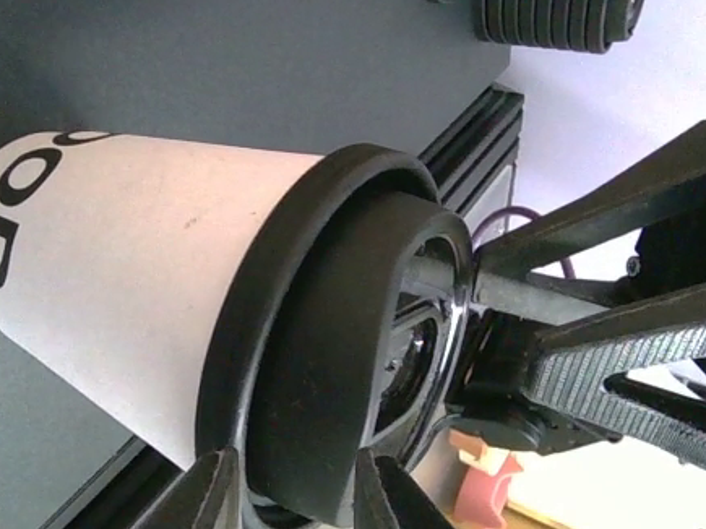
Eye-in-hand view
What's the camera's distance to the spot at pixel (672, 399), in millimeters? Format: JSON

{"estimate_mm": 147}

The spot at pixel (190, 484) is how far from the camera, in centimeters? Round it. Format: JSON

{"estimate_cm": 8}

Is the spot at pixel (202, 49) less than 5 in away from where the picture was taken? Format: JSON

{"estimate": false}

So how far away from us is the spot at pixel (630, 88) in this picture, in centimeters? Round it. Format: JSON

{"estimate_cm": 58}

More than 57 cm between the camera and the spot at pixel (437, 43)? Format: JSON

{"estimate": false}

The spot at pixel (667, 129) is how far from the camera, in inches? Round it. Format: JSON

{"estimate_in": 23}

